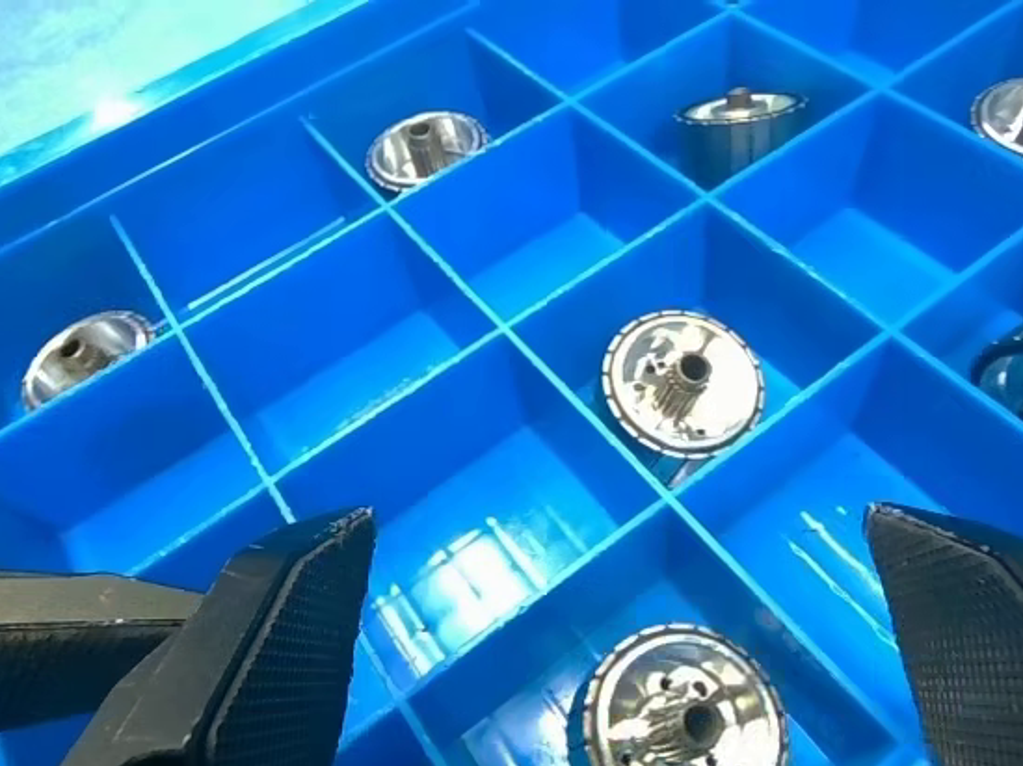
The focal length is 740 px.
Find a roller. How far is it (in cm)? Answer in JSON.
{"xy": [679, 731], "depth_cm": 11.7}
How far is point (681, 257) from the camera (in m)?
0.172
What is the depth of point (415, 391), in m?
0.150
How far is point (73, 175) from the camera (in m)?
0.173
